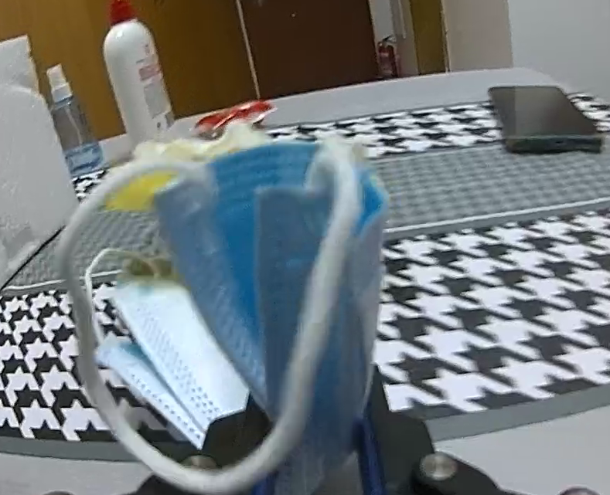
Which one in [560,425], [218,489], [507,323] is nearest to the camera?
[218,489]

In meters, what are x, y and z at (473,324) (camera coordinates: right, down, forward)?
(0.066, 0.030, 0.175)

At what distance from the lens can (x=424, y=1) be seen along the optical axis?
248.5 cm

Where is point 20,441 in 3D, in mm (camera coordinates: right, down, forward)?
(-119, 80, 160)

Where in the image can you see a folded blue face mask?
[292,271]

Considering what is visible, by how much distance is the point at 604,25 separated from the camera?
1127 mm

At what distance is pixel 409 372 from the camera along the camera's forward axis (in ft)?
0.530

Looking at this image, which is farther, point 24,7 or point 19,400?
point 24,7

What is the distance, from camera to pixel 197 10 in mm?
2484

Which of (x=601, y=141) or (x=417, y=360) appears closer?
(x=417, y=360)

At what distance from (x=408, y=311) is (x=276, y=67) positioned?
3970 mm

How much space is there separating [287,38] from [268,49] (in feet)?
0.607

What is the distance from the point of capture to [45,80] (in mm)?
1422

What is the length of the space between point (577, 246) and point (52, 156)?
0.373 meters

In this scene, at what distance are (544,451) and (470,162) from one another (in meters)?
0.233

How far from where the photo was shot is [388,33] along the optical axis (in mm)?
3622

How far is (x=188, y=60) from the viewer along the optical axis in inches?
90.15

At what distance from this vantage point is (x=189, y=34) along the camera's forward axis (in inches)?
91.54
